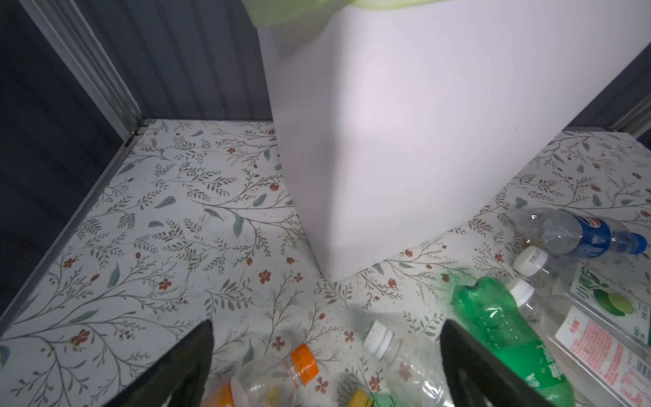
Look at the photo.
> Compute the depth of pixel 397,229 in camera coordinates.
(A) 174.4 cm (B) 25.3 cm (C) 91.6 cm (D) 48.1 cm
B
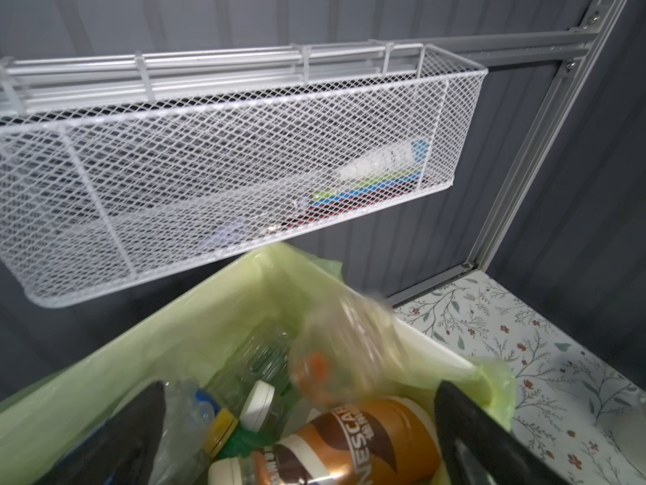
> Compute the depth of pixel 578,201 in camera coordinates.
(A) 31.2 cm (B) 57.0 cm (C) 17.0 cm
B
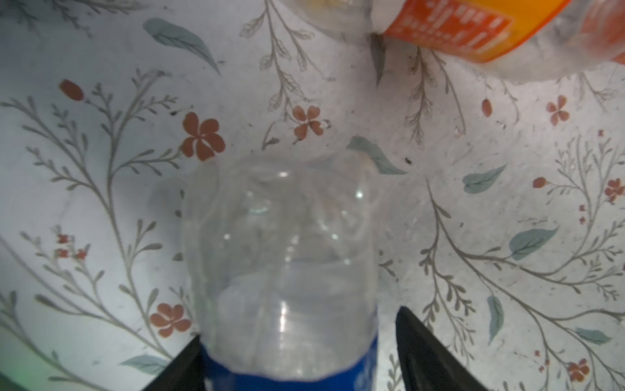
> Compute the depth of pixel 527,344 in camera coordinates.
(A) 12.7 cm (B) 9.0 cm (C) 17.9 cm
A
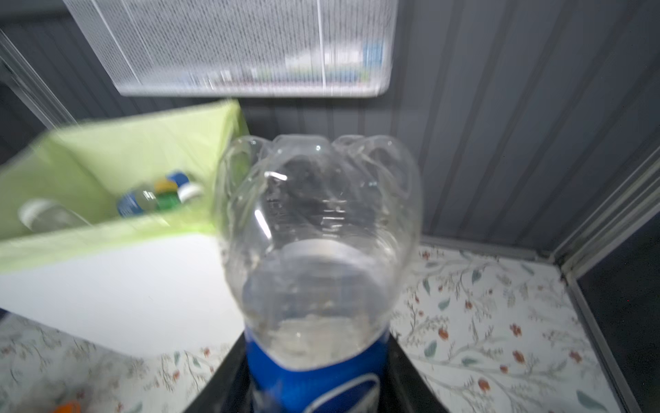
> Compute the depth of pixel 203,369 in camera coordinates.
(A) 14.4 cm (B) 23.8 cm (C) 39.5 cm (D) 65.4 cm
C
